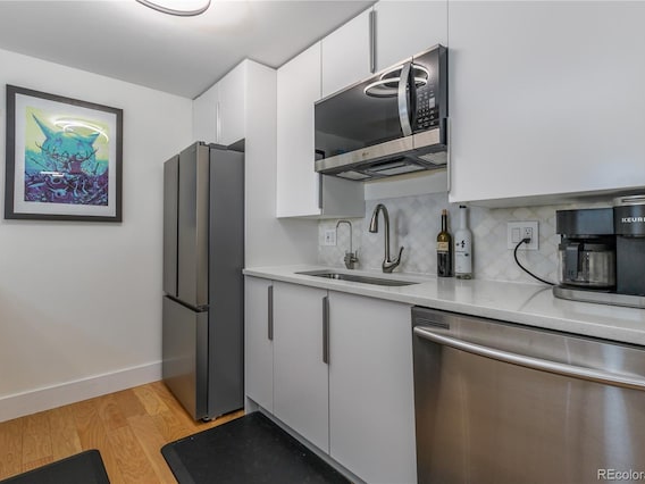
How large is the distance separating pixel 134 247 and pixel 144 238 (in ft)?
0.33

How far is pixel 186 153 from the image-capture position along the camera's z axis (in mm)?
2055

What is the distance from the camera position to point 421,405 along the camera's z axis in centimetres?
113

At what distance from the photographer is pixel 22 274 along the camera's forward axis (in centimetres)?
203

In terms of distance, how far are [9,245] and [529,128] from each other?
280 cm

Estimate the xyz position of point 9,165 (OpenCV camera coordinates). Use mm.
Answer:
(-1932, -473, 1968)

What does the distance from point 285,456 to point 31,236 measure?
206cm

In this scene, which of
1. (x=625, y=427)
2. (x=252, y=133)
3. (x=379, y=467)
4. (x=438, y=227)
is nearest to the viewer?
(x=625, y=427)

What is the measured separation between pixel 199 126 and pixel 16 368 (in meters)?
2.06

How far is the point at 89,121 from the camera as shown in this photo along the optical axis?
7.39 ft

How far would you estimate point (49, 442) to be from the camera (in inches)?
68.2

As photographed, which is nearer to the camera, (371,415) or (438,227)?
(371,415)

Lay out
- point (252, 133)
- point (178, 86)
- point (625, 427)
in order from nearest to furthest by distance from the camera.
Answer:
point (625, 427) < point (252, 133) < point (178, 86)

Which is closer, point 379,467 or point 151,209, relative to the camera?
point 379,467

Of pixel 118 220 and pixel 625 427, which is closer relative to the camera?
pixel 625 427

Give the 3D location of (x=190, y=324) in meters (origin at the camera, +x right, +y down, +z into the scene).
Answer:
(-0.82, 0.51, 2.02)

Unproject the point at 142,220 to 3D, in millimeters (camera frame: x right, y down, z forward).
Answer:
(-1382, -161, 2490)

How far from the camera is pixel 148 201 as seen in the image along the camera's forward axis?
2517mm

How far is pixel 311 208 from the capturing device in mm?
2005

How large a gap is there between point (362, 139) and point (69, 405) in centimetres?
252

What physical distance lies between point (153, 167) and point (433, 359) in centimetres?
243

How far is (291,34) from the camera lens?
75.3 inches

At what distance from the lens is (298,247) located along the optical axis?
7.82 feet
